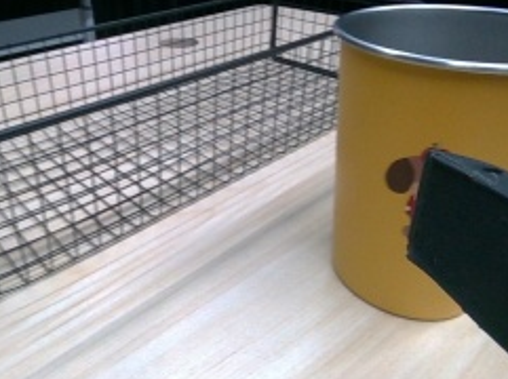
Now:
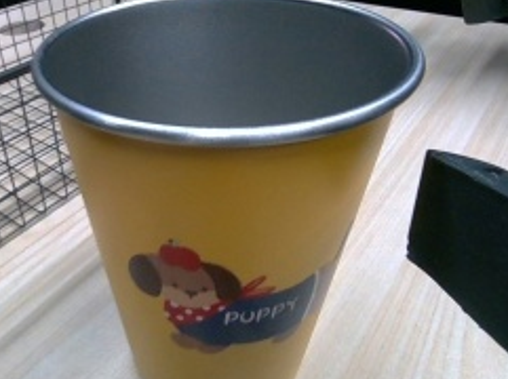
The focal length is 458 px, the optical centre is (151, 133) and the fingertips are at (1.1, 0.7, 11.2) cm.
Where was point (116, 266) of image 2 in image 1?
[368, 176]
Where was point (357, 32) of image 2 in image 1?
out of view
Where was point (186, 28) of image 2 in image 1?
[421, 29]
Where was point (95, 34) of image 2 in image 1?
[359, 25]
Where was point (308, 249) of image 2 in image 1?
out of view
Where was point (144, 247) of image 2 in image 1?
[405, 152]
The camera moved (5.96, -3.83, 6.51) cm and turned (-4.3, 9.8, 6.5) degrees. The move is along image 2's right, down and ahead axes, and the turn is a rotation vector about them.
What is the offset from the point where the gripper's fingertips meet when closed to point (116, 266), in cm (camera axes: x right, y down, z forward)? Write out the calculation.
Match in image 1: (368, 176)
Lens distortion: small
Corrected for the turn = (368, 176) rotated by (4.3, -9.8, -6.5) degrees = (279, 121)
Disparity in x = 279 − 116 = 163 px
Pixels from centre = 279 − 151 = 128 px
Depth = (focal length × move right − pixels from centre × move ahead) ÷ disparity = (458 × 5.96 − 128 × 6.51) ÷ 163 = (2729.68 − 833.28) ÷ 163 = 1896.4 ÷ 163 = 11.6 cm
Right of the camera = (x − centre x) × depth ÷ focal length = (116 − 151) × 11.6 ÷ 458 = -0.9 cm
Down from the camera = (y − centre y) × depth ÷ focal length = (266 − 133) × 11.6 ÷ 458 = 3.4 cm
From the fingertips = (right, down, depth) − fingertips = (-0.9, 3.4, 11.6) − (1.1, 0.7, 11.2) = (-2.0, 2.7, 0.4) cm
Between the fingers? no
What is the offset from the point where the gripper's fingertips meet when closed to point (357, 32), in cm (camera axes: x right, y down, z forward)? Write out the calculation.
Match in image 1: out of view, so can't triangulate
Depth by eye ≈ 12.1 cm
Right of the camera = (x − centre x) × depth ÷ focal length = (357 − 151) × 12.1 ÷ 458 = 5.4 cm
Down from the camera = (y − centre y) × depth ÷ focal length = (32 − 133) × 12.1 ÷ 458 = -2.7 cm
From the fingertips = (right, down, depth) − fingertips = (5.4, -2.7, 12.1) − (1.1, 0.7, 11.2) = (4.3, -3.4, 0.9) cm
Between the fingers? no
